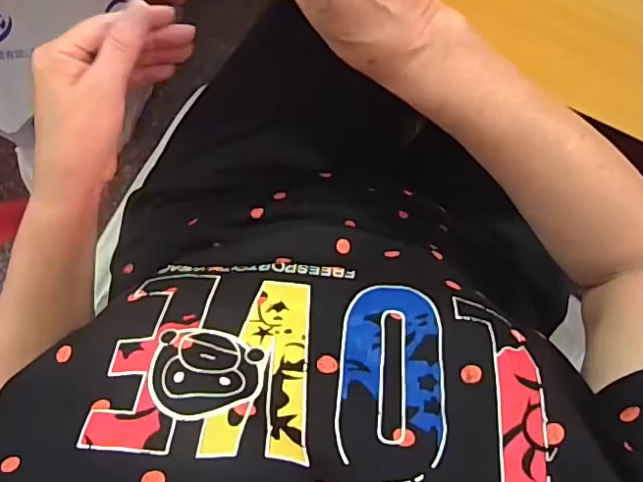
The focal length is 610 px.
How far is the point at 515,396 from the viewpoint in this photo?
24.7 centimetres

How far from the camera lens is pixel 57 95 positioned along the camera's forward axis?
0.31 meters

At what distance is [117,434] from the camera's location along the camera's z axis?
22.8 centimetres

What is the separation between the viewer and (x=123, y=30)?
0.32 metres

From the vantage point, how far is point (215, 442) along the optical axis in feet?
0.72

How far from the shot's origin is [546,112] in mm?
320

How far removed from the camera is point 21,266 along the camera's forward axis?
34.4cm
